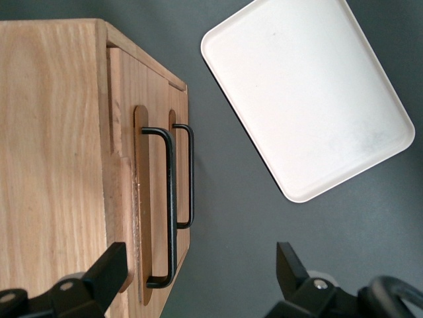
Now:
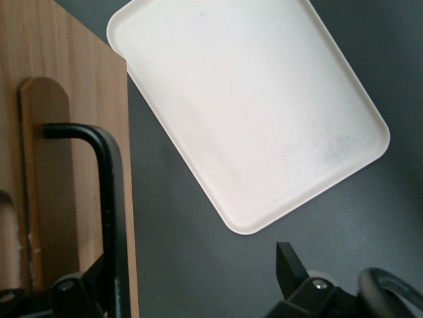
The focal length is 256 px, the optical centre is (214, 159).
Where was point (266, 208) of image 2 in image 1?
[314, 184]
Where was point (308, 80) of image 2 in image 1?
[354, 88]
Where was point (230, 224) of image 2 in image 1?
[287, 194]
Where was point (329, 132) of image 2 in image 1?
[367, 129]
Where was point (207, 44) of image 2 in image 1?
[277, 57]
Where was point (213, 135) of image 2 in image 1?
[277, 127]
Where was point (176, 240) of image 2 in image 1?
[244, 206]
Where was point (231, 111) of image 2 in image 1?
[292, 110]
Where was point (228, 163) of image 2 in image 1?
[287, 149]
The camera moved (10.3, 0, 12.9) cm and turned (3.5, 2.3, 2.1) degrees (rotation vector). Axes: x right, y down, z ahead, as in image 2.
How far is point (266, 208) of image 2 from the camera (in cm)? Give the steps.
Match in image 1: (314, 184)
Lens distortion: small
With the camera's turn undone = (314, 184) rotated by (-3.5, -2.3, -2.1) degrees = (304, 196)
Disparity in x = 304 − 266 = 38 px
Pixels from centre = 304 − 214 = 90 px
Depth = (focal length × move right − pixels from centre × move ahead) ÷ disparity = (256 × 10.3 − 90 × 12.9) ÷ 38 = (2636.8 − 1161) ÷ 38 = 1475.8 ÷ 38 = 38.8 cm
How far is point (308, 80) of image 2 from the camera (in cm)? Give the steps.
Match in image 1: (354, 88)
Lens distortion: small
With the camera's turn undone = (354, 88) rotated by (-3.5, -2.3, -2.1) degrees = (337, 101)
Disparity in x = 337 − 308 = 29 px
Pixels from centre = 337 − 214 = 123 px
Depth = (focal length × move right − pixels from centre × move ahead) ÷ disparity = (256 × 10.3 − 123 × 12.9) ÷ 29 = (2636.8 − 1586.7) ÷ 29 = 1050.1 ÷ 29 = 36.2 cm
